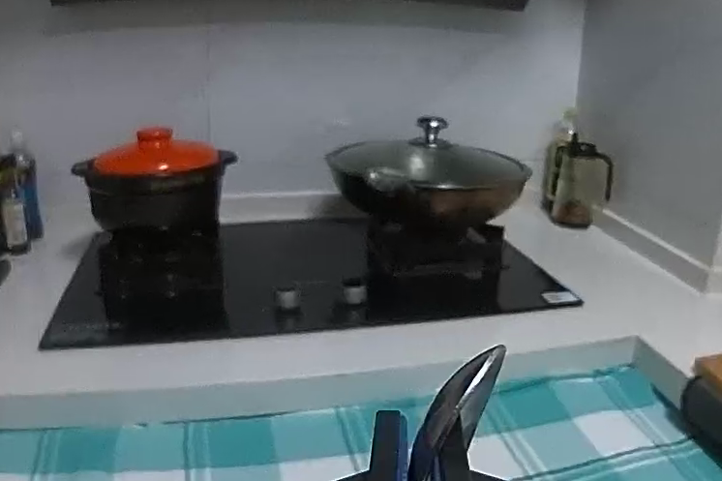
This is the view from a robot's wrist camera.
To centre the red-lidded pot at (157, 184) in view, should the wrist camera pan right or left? left
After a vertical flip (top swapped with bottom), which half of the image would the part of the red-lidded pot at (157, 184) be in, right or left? left
